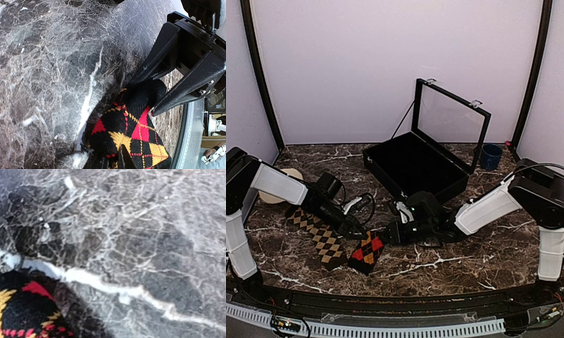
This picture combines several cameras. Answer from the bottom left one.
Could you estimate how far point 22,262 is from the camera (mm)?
About 130 mm.
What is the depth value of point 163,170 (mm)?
About 105 mm.
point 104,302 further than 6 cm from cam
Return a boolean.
True
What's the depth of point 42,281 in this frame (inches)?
About 4.8 in.
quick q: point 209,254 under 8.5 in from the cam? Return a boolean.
True
